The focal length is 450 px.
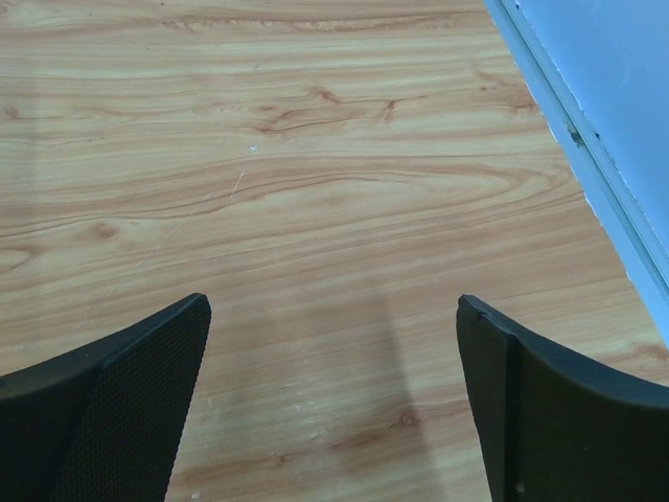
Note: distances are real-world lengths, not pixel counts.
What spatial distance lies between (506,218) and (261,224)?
13.3 centimetres

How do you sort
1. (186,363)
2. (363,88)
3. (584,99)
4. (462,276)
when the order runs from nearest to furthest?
(186,363) < (462,276) < (363,88) < (584,99)

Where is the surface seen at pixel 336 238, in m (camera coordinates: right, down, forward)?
(0.001, -0.006, 0.224)

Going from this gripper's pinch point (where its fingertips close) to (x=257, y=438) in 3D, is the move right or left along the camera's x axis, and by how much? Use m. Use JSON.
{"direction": "left", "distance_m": 0.030}

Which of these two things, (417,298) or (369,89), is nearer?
(417,298)

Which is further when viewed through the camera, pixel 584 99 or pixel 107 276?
pixel 584 99

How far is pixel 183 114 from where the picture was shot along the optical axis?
243 millimetres

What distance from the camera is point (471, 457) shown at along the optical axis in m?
0.188

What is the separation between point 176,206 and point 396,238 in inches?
4.31

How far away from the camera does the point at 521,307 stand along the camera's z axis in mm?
222

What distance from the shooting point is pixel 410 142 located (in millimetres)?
258

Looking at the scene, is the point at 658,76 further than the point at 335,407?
Yes

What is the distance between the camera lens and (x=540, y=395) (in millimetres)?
84

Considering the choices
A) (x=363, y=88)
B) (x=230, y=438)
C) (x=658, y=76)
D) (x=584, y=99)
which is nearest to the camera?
(x=230, y=438)

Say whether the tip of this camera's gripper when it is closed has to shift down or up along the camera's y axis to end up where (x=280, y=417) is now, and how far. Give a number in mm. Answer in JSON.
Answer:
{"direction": "down", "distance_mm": 49}

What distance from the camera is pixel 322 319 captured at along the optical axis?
20.5 centimetres

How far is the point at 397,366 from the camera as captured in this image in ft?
0.658

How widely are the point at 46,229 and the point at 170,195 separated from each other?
0.055 meters

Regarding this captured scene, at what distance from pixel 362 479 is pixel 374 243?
0.107 metres

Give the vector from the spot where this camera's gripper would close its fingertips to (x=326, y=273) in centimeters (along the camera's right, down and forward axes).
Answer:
(-0.3, -0.8, 6.6)

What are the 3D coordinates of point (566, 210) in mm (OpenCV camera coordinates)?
(134, -23, 253)

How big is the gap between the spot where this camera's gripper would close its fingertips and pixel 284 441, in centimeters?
6.9

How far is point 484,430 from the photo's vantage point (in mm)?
119

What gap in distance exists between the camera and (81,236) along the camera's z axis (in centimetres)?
20.6

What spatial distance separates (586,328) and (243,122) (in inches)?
8.26

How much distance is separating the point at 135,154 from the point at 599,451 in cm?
22.8

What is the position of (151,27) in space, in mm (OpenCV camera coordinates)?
(-108, -132, 266)
